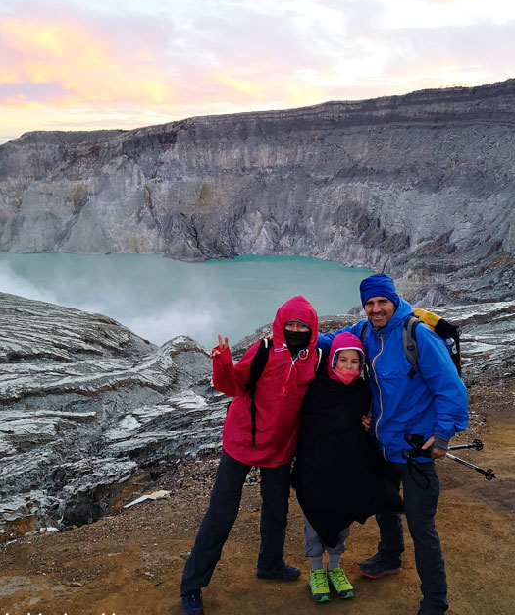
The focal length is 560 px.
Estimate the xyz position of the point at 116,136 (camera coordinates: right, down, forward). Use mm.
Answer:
(-15863, -19233, 62607)

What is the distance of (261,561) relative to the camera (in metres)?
4.56

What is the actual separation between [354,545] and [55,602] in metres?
2.59

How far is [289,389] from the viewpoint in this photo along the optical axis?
13.3ft

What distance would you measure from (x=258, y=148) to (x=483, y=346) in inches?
1803

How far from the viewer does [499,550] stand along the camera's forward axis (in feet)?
15.9

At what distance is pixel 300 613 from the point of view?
4.10 metres

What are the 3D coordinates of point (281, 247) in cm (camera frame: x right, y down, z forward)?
(237, -606, 5587)

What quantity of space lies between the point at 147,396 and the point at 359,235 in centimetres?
3814

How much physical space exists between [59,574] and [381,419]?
337 centimetres

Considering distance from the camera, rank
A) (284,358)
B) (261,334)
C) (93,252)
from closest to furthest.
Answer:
(284,358) < (261,334) < (93,252)

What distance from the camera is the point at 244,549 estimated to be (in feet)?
17.0

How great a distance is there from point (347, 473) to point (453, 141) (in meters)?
48.6

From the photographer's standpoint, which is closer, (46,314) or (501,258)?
(46,314)

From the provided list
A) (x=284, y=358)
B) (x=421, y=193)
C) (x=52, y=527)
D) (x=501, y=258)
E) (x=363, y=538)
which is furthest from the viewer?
(x=421, y=193)

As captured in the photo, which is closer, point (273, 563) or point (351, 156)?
point (273, 563)

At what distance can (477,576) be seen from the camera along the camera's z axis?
4.48m

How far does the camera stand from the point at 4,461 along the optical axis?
34.7 feet

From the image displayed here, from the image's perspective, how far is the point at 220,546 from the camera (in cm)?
424

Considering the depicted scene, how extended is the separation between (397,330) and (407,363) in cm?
24

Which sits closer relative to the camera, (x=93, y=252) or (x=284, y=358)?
(x=284, y=358)

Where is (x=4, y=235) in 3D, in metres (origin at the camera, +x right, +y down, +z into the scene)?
(-29.54, -8.43, 65.21)

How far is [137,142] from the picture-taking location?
60838 mm
